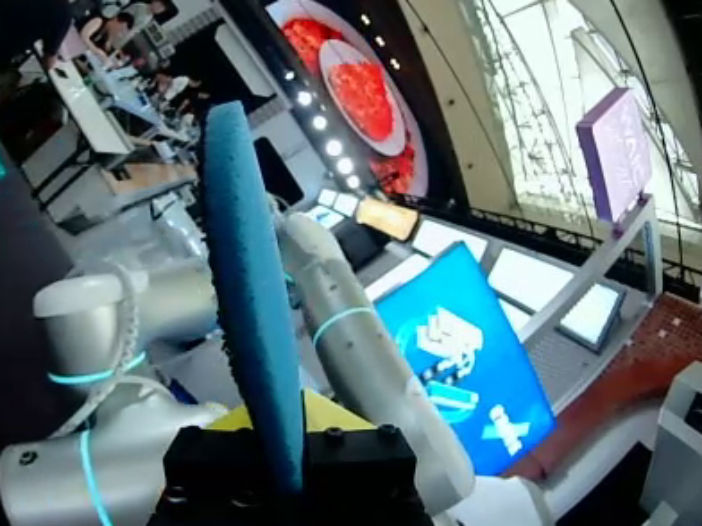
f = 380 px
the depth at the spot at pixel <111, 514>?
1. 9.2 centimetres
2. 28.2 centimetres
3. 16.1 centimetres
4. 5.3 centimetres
3
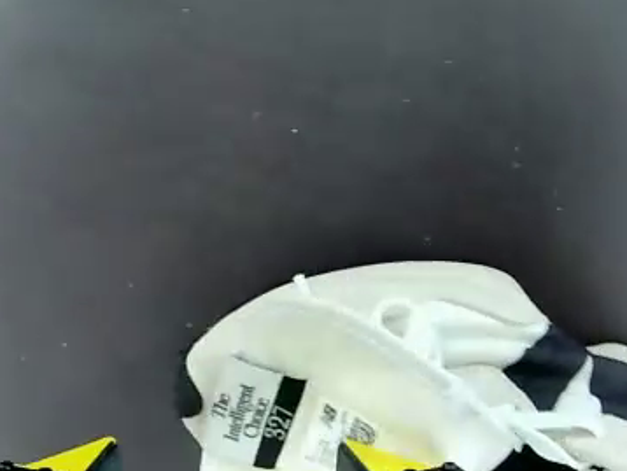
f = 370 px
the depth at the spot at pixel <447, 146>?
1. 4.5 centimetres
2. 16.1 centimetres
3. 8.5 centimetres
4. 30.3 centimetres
2
